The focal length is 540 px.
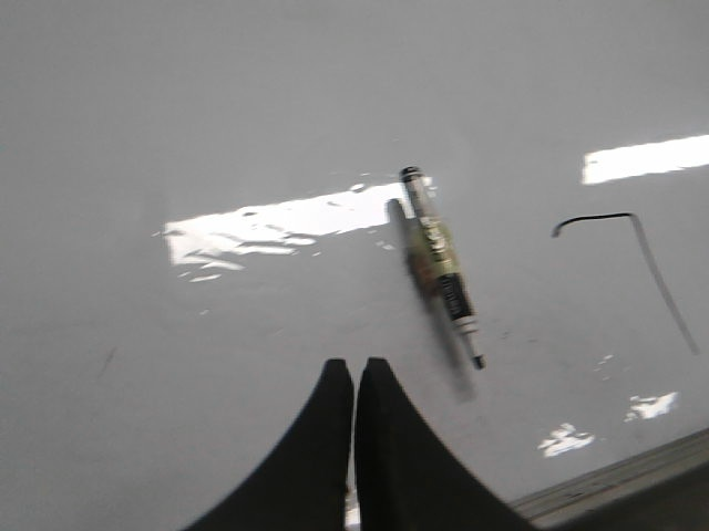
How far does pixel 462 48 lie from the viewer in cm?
46.0

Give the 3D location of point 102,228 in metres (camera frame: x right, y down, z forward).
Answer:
(-0.148, -0.009, 0.322)

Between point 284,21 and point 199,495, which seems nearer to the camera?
point 199,495

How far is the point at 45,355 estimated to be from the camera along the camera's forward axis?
0.286m

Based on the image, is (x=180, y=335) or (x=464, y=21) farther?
(x=464, y=21)

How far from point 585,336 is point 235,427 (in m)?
0.229

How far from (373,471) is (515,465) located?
267 millimetres

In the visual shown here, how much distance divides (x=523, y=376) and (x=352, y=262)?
12.7cm

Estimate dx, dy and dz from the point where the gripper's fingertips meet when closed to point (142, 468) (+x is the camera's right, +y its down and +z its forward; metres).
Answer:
(-0.106, 0.079, 0.158)

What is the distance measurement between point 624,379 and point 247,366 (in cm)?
23.8

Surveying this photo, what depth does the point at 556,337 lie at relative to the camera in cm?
35.7

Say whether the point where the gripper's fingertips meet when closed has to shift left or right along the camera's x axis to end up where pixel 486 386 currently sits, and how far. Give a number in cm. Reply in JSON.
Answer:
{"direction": "right", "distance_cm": 8.0}

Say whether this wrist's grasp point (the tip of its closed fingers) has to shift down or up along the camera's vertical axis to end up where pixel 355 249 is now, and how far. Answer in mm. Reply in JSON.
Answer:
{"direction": "up", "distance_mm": 29}

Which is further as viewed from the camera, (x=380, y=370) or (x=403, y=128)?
(x=403, y=128)

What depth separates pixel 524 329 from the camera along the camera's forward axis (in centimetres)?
35.5

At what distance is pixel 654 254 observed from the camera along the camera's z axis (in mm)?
403

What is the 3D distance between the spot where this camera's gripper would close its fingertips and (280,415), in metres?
0.197

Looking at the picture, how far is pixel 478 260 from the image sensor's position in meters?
0.370

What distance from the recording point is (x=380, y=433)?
84 millimetres

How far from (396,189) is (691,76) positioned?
328 mm

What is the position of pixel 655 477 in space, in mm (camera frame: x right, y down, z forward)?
(178, 139, 327)

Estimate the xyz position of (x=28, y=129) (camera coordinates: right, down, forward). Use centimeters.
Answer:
(-20.0, -6.9, 33.7)

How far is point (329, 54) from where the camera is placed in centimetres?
42.3

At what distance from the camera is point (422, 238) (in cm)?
32.3

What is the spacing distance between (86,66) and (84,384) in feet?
0.700

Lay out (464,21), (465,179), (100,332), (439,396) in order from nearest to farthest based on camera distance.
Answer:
(100,332), (439,396), (465,179), (464,21)

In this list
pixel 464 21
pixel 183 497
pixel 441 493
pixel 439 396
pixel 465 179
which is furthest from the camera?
pixel 464 21
